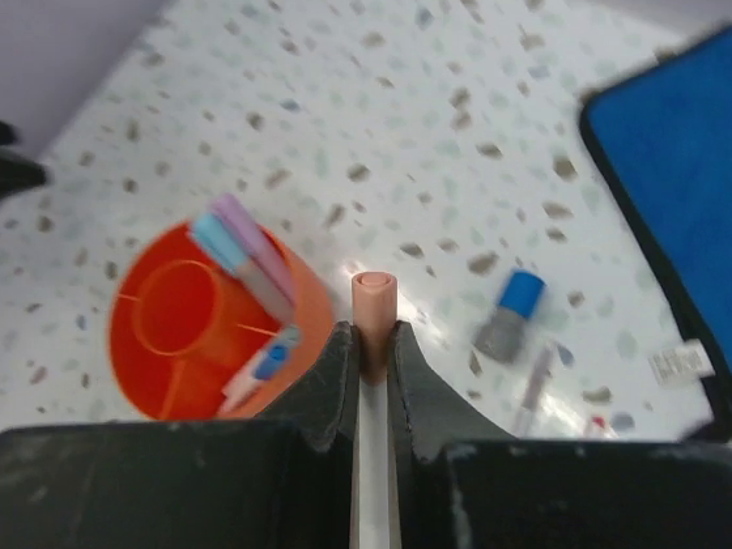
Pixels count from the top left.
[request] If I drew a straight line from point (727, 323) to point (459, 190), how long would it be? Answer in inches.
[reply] Approx. 8.4 inches.
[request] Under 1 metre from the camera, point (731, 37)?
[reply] Yes.
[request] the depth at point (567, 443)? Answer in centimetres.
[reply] Approx. 3.4 centimetres.
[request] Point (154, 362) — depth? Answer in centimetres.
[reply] Approx. 38.8 centimetres.
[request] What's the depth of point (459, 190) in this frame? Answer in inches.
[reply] Approx. 16.8 inches.
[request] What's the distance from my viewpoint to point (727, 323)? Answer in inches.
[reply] Approx. 13.1 inches.
